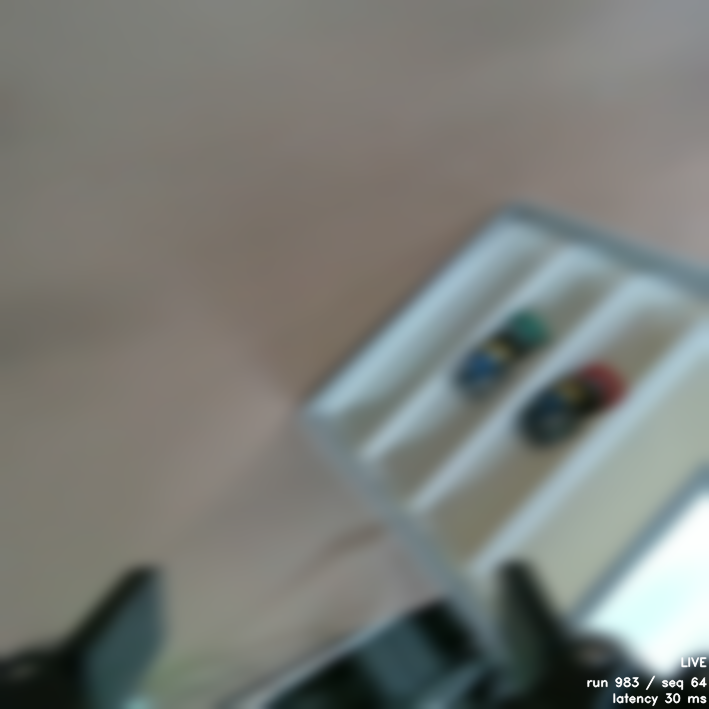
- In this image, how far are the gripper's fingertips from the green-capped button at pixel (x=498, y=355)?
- 311 mm
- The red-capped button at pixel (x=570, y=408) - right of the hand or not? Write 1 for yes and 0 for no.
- 1
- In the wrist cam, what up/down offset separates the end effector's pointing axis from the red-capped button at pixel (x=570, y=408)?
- up: 6 mm
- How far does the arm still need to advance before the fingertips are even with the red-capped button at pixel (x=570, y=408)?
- 251 mm
